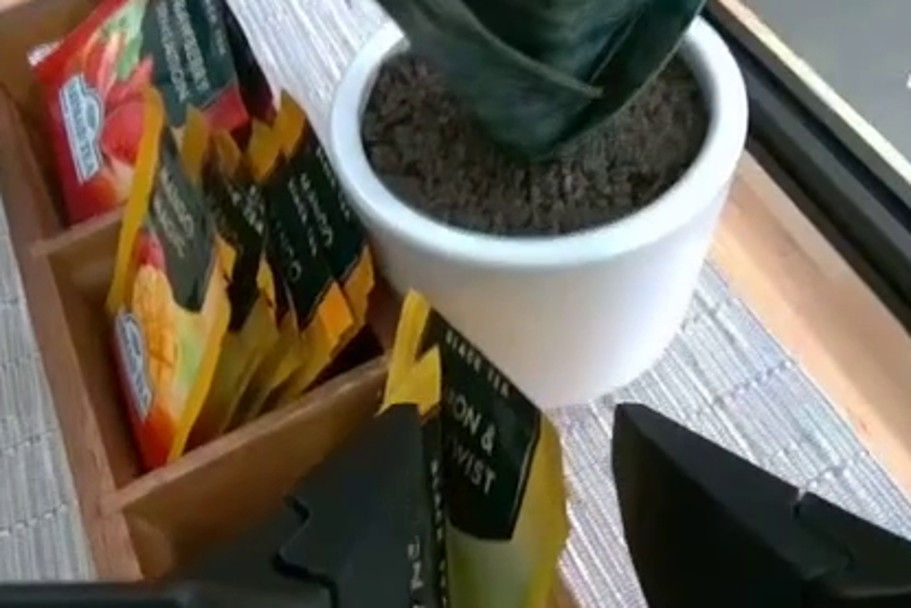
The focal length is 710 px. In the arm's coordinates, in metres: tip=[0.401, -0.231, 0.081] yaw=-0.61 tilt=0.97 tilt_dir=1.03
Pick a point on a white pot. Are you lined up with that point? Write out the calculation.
White pot: pixel (558, 286)
Where the gripper would land if lowered straight down: (529, 430)
Offset right in the image ≈ 0.007 m
Offset up in the image ≈ 0.037 m
Image right, in the arm's axes = (cos(yaw), sin(yaw)) = (cos(-0.61), sin(-0.61)) = (0.820, -0.573)
Image up, in the arm's axes = (-sin(yaw), cos(yaw)) = (0.573, 0.820)
Move = offset right · image right + offset up · image up = 0.007 · (0.820, -0.573) + 0.037 · (0.573, 0.820) = (0.027, 0.026) m
Target = tip + move = (0.401, -0.231) + (0.027, 0.026) = (0.428, -0.205) m
Distance to move = √(0.027² + 0.026²) = 0.037 m
Lined up (within 0.02 m)? 0.037 ≥ 0.02, so no
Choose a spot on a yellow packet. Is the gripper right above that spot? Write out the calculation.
Yellow packet: pixel (481, 492)
Where the gripper would land if lowered straight down: (529, 430)
Offset right in the image ≈ -0.008 m
Offset up in the image ≈ -0.008 m
Image right, in the arm's axes = (cos(yaw), sin(yaw)) = (cos(-0.61), sin(-0.61)) = (0.820, -0.573)
Image up, in the arm's axes = (-sin(yaw), cos(yaw)) = (0.573, 0.820)
Move = offset right · image right + offset up · image up = -0.008 · (0.820, -0.573) + (-0.008) · (0.573, 0.820) = (-0.011, -0.002) m
Target = tip + move = (0.401, -0.231) + (-0.011, -0.002) = (0.390, -0.233) m
Distance to move = √((-0.011)² + (-0.002)²) = 0.011 m
Lined up (within 0.02 m)? 0.011 < 0.02, so yes
